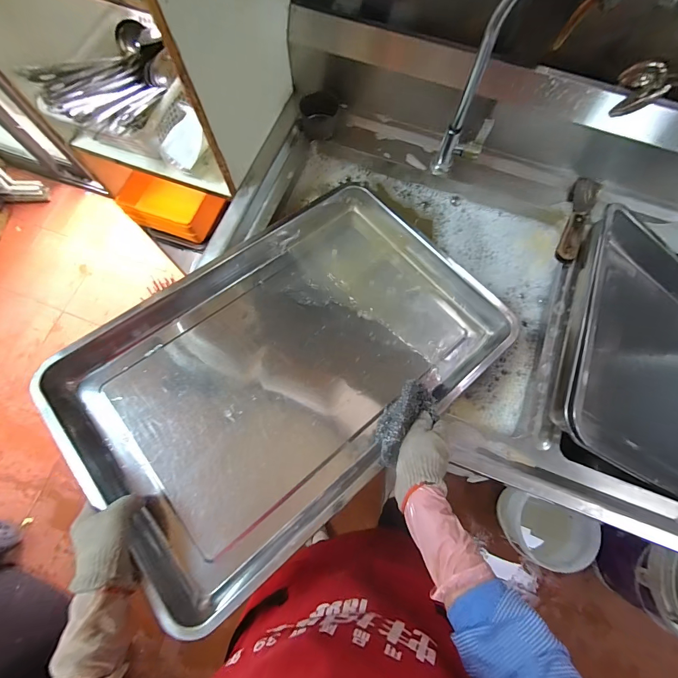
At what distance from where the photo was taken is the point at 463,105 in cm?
53.2

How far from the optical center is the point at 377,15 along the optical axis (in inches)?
23.34

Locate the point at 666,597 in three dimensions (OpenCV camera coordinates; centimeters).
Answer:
(77.8, 61.3, 82.1)

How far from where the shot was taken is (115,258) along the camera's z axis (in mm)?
1500

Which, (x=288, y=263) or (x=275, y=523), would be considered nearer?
(x=275, y=523)

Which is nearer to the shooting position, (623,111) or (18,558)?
(623,111)

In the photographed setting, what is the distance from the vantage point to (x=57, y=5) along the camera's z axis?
0.565 m

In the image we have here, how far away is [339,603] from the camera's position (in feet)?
1.260

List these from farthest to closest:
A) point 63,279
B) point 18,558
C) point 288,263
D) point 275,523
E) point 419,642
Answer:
point 63,279
point 18,558
point 288,263
point 275,523
point 419,642

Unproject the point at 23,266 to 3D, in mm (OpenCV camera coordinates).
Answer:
(-1315, -302, 1441)

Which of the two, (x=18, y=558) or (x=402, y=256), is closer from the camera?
(x=402, y=256)

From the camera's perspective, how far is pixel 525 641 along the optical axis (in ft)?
0.894

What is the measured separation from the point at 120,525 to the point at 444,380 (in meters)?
0.439

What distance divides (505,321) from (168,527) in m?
0.545

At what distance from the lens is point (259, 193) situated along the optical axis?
63.0 centimetres

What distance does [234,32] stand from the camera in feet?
1.512

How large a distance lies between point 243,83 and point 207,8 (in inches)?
4.45

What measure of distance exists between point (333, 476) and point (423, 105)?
2.332 ft

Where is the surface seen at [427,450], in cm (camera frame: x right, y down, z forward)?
(10.0, 12.6, 39.3)

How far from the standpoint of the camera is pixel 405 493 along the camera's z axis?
373mm

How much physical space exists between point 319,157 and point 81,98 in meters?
0.416

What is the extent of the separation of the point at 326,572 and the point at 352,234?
54.3 centimetres

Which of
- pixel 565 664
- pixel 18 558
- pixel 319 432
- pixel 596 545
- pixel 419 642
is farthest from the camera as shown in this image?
pixel 18 558
